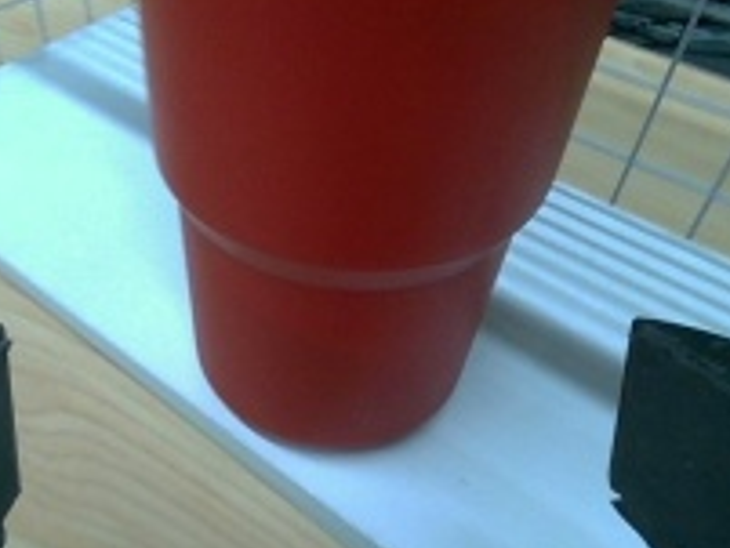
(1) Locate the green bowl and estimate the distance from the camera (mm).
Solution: Not in frame.
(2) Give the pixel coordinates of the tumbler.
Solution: column 383, row 143
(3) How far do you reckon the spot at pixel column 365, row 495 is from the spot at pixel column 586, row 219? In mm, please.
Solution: About 137 millimetres.
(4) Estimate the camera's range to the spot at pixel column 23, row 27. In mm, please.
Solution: About 362 millimetres.
